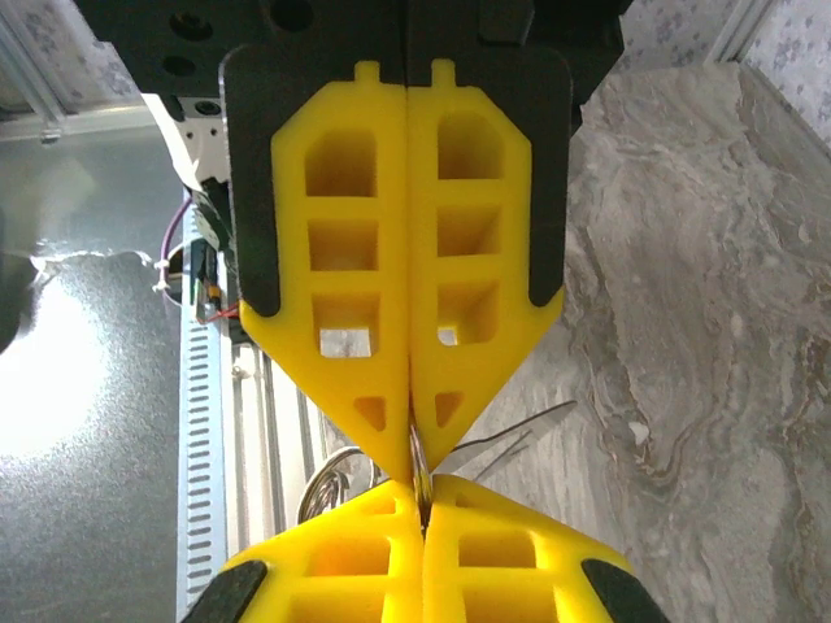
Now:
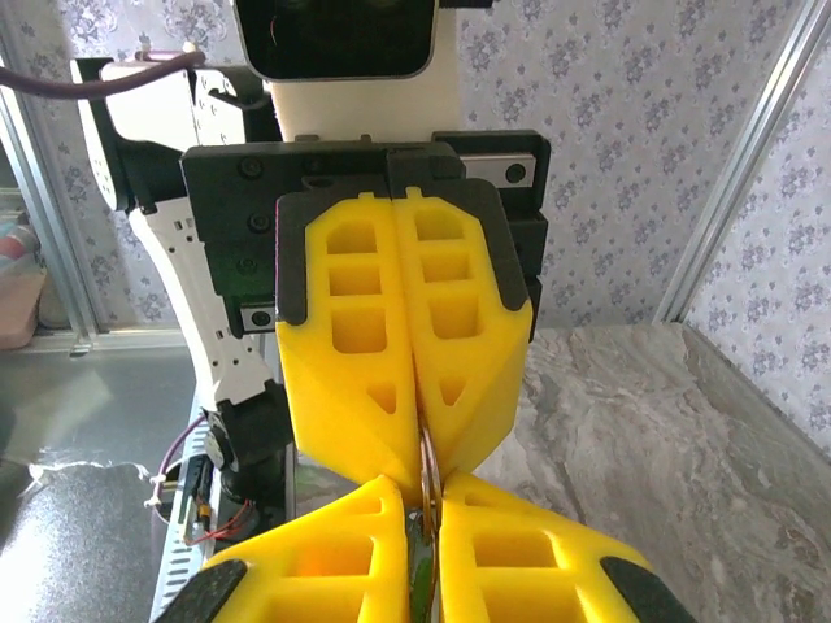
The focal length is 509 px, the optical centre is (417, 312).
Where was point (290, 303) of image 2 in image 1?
moved
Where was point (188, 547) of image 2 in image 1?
[203, 325]
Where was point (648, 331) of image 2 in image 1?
[697, 75]
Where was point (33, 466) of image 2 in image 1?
[34, 258]
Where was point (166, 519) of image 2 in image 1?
[178, 302]
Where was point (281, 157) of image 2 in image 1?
moved
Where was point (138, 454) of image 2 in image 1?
[137, 241]
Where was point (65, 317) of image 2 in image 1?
[22, 98]
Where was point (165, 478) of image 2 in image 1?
[169, 264]
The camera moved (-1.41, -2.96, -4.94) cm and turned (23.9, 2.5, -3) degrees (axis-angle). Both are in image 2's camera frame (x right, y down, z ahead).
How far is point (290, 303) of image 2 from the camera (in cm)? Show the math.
Match in image 1: it moved, so can't triangulate
Depth ≈ 9.8 cm
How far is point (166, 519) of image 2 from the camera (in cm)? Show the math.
Match in image 1: (178, 302)
Lens distortion: small
With the camera's turn undone = (178, 302) rotated by (-23.9, -2.5, 3) degrees = (125, 513)
Shift in x = 125 - 166 = -41 px
Pixels from centre = 125 - 417 = -292 px
Depth = (focal length × move right - pixels from centre × move ahead) / shift = (509 × (-1.41) - (-292) × (-4.94)) / (-41) = (-717.69 - 1442.48) / (-41) = -2160.17 / (-41) = 52.7 cm
